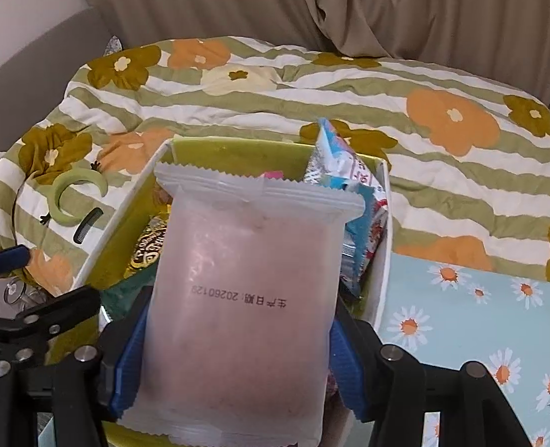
What distance separates the frosted pinkish pouch at (x=245, y=303) from the camera?
Answer:
Depth: 86 mm.
Depth order question: does the spot at (x=186, y=408) come after the spot at (x=78, y=263) going away from the camera? (yes/no)
Answer:
No
dist the spot at (x=179, y=88) to the frosted pinkish pouch at (x=245, y=303)?
Answer:
Just about 1012 mm.
